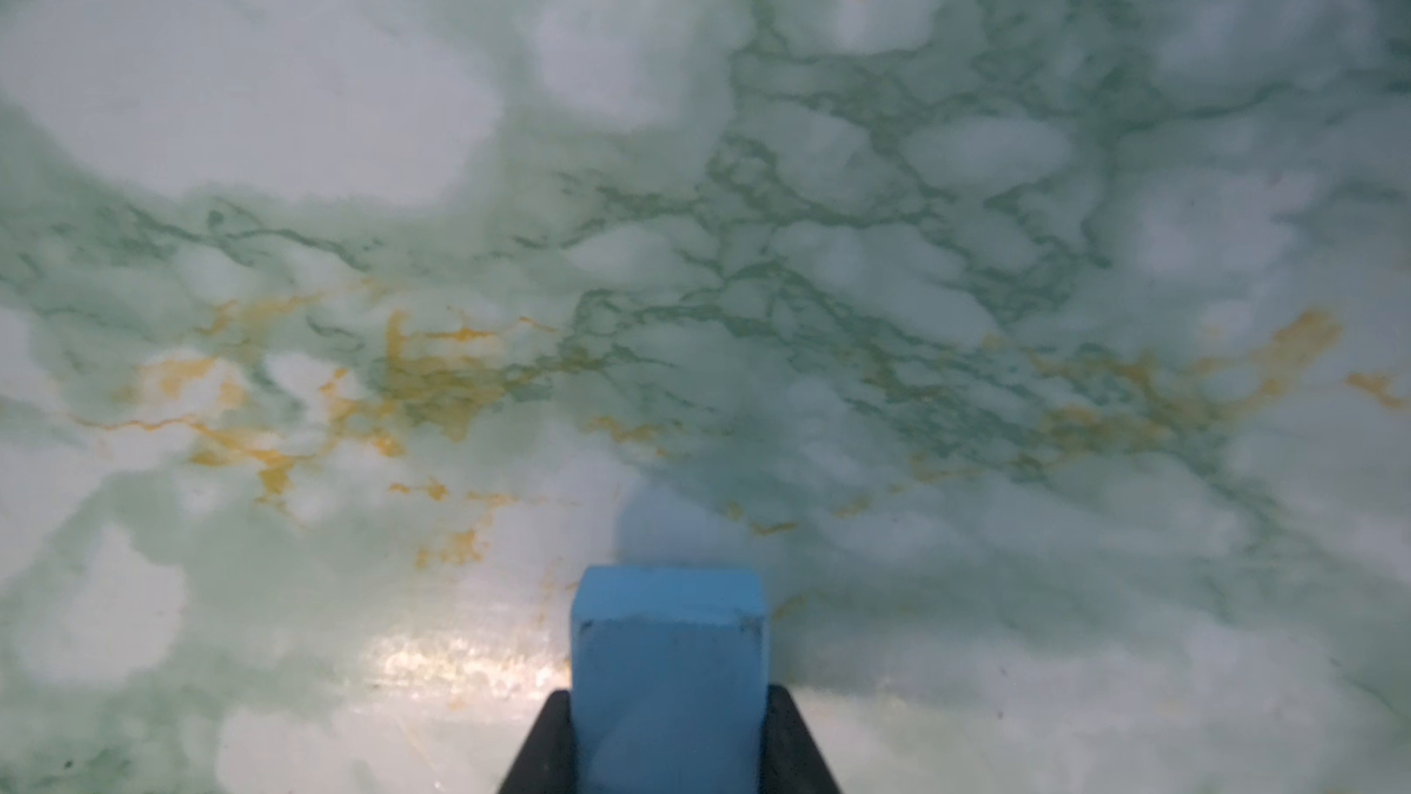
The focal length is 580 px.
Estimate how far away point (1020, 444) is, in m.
0.098
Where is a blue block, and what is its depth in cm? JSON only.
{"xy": [667, 628], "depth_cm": 7.8}
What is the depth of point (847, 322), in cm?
9.7
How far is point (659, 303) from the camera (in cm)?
9.8
